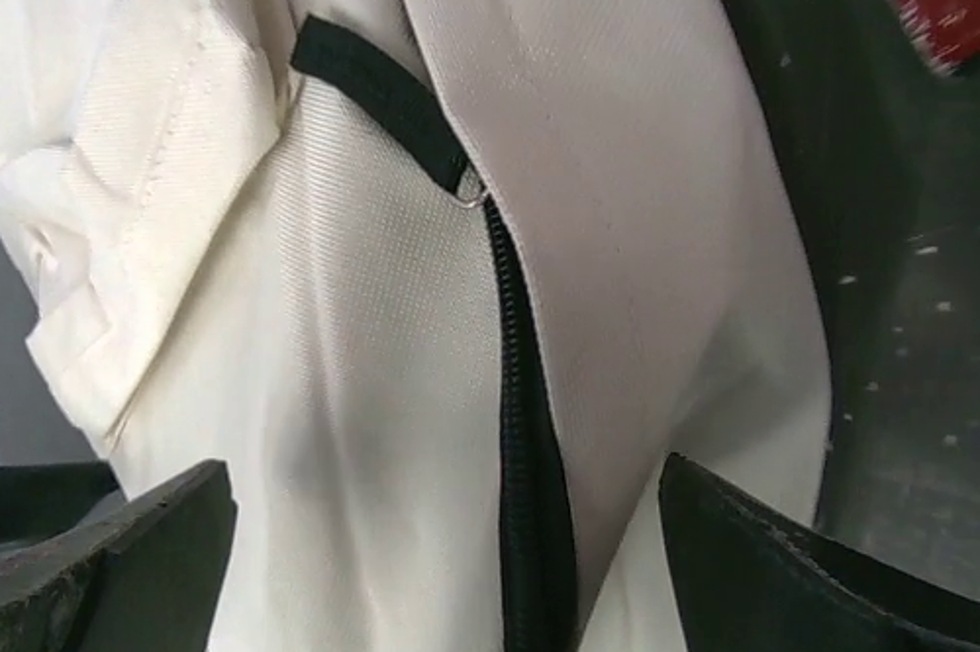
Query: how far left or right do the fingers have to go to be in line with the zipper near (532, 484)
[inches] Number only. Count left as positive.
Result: -0.6
